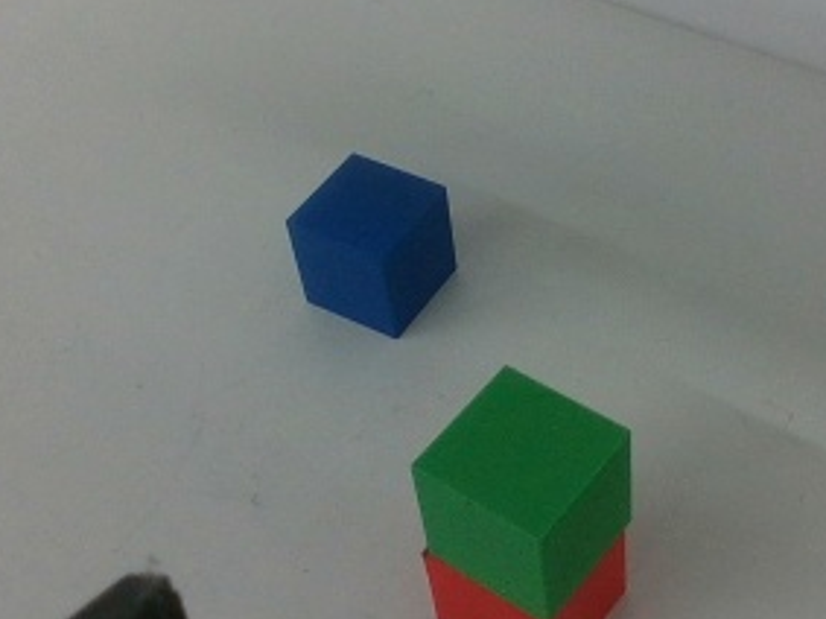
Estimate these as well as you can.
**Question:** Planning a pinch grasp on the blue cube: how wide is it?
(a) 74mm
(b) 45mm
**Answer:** (a) 74mm

